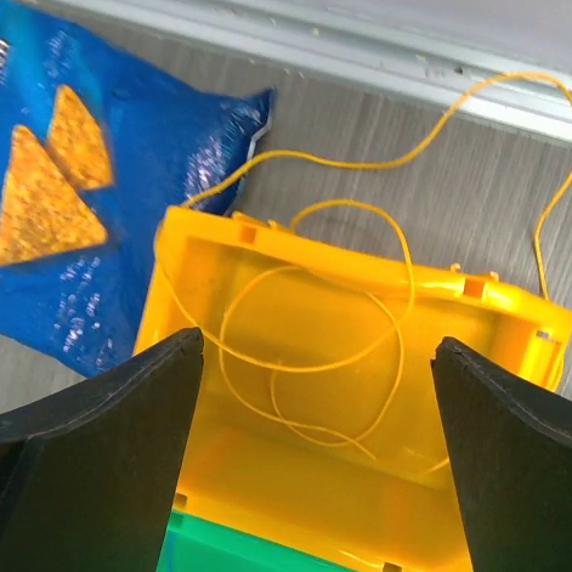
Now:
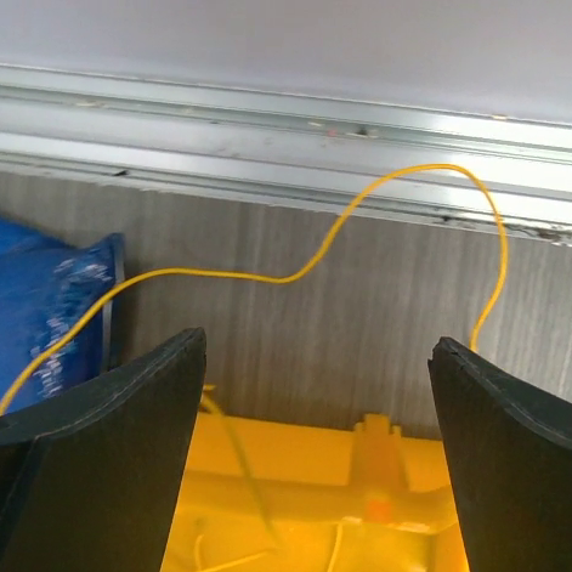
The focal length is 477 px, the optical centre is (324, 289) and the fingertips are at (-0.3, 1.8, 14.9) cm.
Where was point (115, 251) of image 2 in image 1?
[269, 102]
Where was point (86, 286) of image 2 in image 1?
[242, 122]
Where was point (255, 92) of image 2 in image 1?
[376, 23]
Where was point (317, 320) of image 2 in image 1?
[411, 196]
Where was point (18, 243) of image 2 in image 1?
[183, 89]
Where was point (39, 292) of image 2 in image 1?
[205, 119]
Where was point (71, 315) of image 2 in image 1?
[227, 144]
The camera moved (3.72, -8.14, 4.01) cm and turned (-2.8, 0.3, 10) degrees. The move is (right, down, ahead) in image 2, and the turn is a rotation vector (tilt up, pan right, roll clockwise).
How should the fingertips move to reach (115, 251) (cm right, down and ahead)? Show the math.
In image 1: (269, 102)
Lens distortion: small
Corrected for the turn = (269, 102) rotated by (2.8, -0.3, -10) degrees = (231, 88)
Shift in y = 88 − 251 = -163 px
Pixels from centre = 88 − 289 = -201 px
Depth = (focal length × move down − pixels from centre × move ahead) ÷ shift = (477 × (-8.14) − (-201) × 4.01) ÷ (-163) = (-3882.78 − (-806.01)) ÷ (-163) = -3076.77 ÷ (-163) = 18.9 cm
Right of the camera = (x − centre x) × depth ÷ focal length = (115 − 324) × 18.9 ÷ 477 = -8.3 cm
Down from the camera = (y − centre y) × depth ÷ focal length = (251 − 289) × 18.9 ÷ 477 = -1.5 cm
Offset = (right, down, depth) − fingertips = (-8.3, -1.5, 18.9) − (-0.3, 1.8, 14.9) = (-8.0, -3.3, 4.0) cm
Would the fingertips close on that exact spot? no
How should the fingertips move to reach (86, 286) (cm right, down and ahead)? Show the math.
In image 1: (242, 122)
Lens distortion: small
Corrected for the turn = (242, 122) rotated by (2.8, -0.3, -10) degrees = (208, 113)
Shift in y = 113 − 286 = -173 px
Pixels from centre = 113 − 289 = -176 px
Depth = (focal length × move down − pixels from centre × move ahead) ÷ shift = (477 × (-8.14) − (-176) × 4.01) ÷ (-173) = (-3882.78 − (-705.76)) ÷ (-173) = -3177.02 ÷ (-173) = 18.4 cm
Right of the camera = (x − centre x) × depth ÷ focal length = (86 − 324) × 18.4 ÷ 477 = -9.2 cm
Down from the camera = (y − centre y) × depth ÷ focal length = (286 − 289) × 18.4 ÷ 477 = -0.1 cm
Offset = (right, down, depth) − fingertips = (-9.2, -0.1, 18.4) − (-0.3, 1.8, 14.9) = (-8.9, -1.9, 3.5) cm
Would the fingertips close on that exact spot? no
